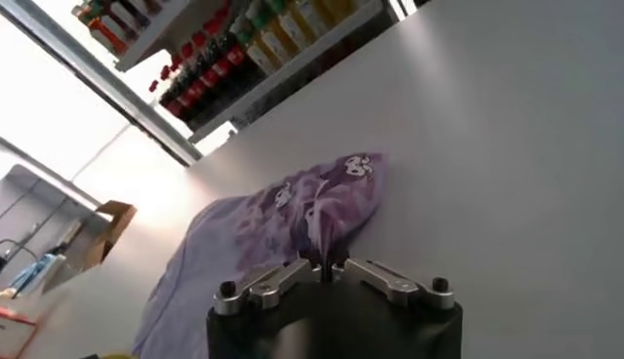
Q: How far is pixel (219,182) to pixel (95,341), in millimeters? Answer in a sentence.
A: Pixel (95,341) lies at a distance from pixel (219,182) of about 278 mm.
Q: Need depth of pixel (95,341) from the camera. (in millimeters) Answer in a sentence.
A: Judging by eye, pixel (95,341) is 443 mm from the camera.
Q: Depth of pixel (54,76) from the viewer, in millimeters? Answer in a sentence.
A: The camera sees pixel (54,76) at a depth of 1980 mm.
Q: distance from camera to pixel (219,182), in millimeters? Answer in a sentence.
A: Judging by eye, pixel (219,182) is 521 mm from the camera.
Q: I need to know: is pixel (108,78) over 3000 mm from the camera? True or false?
A: False
Q: what's the real distance pixel (254,99) to pixel (419,64)
(in millimeters) Answer in a sentence.
A: Between pixel (254,99) and pixel (419,64), the distance is 871 mm.
Q: Estimate the distance between the camera and pixel (471,113). (in millimeters) Answer in a sentence.
A: The camera sees pixel (471,113) at a depth of 254 mm.
Q: Estimate depth: pixel (254,99). (in millimeters) Answer in a sentence.
A: In camera coordinates, pixel (254,99) has a depth of 1142 mm.
